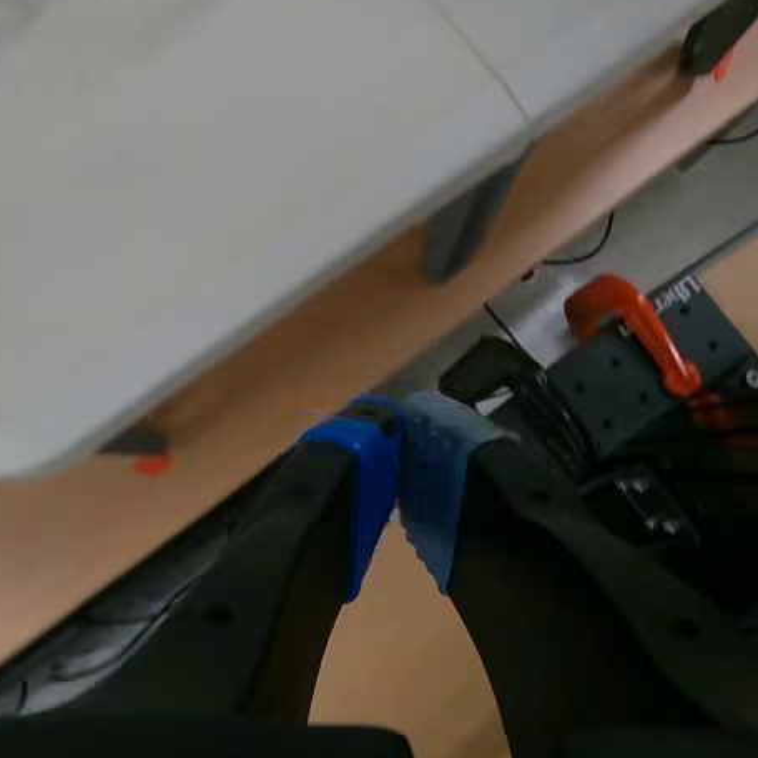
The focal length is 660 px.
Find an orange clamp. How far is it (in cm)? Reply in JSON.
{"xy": [625, 315], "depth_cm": 43.8}
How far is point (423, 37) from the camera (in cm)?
25.2
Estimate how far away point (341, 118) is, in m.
0.251
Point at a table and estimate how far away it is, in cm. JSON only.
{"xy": [137, 190], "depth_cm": 25.0}
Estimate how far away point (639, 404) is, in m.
0.437
